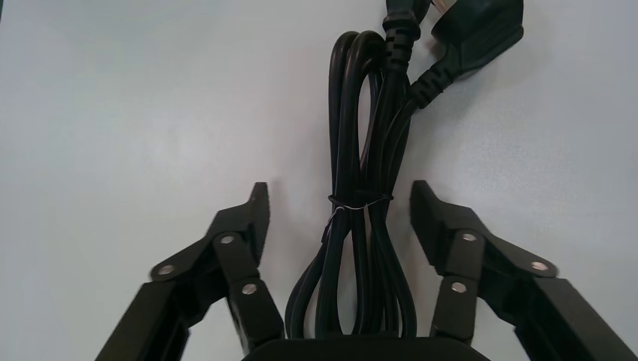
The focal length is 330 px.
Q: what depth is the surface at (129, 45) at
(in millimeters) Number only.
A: 196
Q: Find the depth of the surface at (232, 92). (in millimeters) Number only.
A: 186
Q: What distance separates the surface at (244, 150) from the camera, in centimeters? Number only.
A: 18.6
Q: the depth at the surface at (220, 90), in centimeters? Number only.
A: 18.7
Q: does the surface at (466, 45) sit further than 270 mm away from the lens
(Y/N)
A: N
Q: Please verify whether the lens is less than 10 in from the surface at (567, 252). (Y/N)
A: Y
